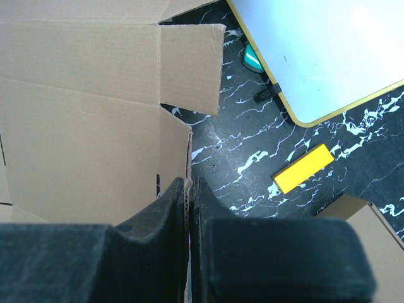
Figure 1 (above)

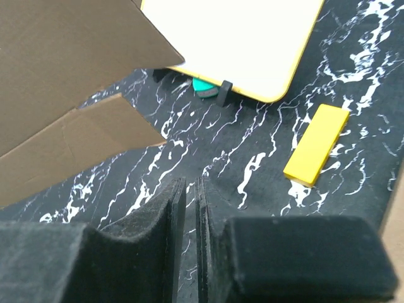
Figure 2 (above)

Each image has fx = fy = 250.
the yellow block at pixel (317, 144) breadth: 30 millimetres.
